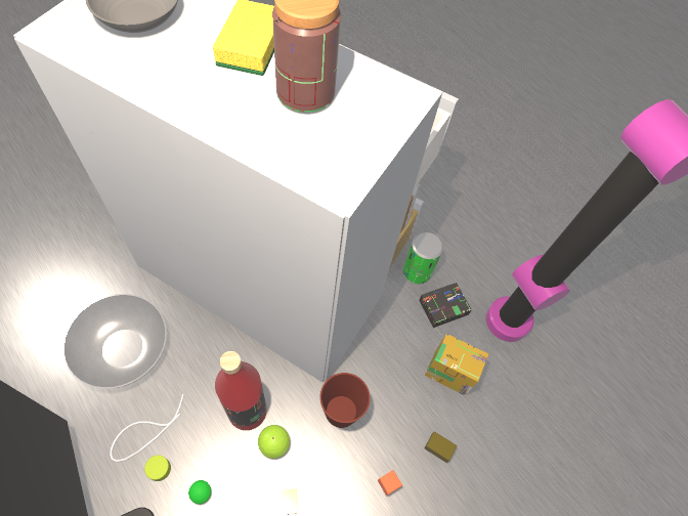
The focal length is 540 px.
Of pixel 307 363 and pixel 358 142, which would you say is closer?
pixel 358 142

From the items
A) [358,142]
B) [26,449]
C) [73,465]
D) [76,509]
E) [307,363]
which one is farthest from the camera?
[307,363]

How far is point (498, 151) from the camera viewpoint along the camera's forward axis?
1432 millimetres

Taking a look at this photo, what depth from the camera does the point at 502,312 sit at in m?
1.141

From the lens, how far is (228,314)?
1091 millimetres

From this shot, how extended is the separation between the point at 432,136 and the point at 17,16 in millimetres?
1393

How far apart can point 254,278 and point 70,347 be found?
0.465 metres

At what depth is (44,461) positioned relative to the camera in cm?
77.3

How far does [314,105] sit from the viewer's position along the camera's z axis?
2.061 ft

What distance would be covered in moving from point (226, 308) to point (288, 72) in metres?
0.591

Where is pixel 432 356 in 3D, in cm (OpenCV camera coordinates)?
(18.6, 20.7, 113.6)

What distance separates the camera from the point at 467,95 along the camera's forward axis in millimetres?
1526

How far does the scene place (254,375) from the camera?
88.0cm

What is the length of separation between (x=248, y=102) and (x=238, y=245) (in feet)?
0.731

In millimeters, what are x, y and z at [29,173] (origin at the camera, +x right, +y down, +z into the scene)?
(-766, -206, 1293)

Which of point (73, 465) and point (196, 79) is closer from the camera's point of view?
point (196, 79)

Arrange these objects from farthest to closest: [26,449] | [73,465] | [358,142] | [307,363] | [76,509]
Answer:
[307,363]
[73,465]
[76,509]
[26,449]
[358,142]

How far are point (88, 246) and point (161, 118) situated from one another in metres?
0.702

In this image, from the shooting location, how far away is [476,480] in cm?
102.1

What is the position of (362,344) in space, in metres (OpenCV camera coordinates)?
(0.040, 0.183, 1.139)

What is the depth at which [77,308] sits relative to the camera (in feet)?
3.712

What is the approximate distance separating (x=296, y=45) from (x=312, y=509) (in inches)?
31.33
